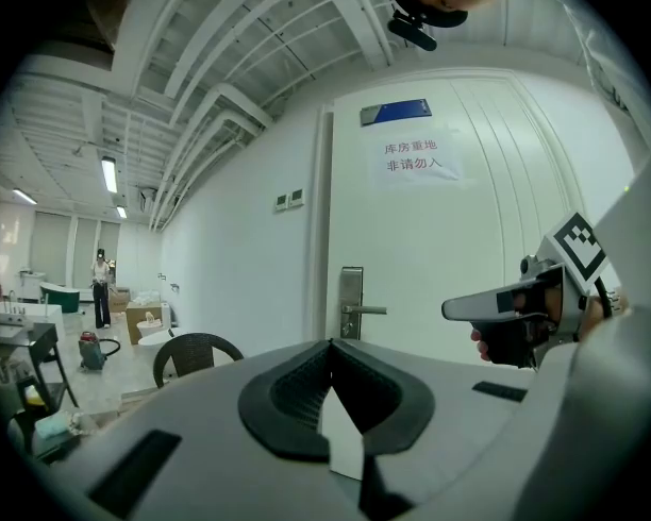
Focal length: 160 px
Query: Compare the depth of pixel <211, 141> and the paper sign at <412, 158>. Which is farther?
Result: pixel <211, 141>
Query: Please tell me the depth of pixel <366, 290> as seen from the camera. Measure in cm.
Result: ~51.0 cm
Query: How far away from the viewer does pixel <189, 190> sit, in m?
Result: ~2.074 m
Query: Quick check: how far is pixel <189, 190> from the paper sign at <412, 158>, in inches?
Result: ~122.6 in
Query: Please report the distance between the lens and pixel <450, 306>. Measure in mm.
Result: ~151 mm
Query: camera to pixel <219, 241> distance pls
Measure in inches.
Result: ~49.3 in
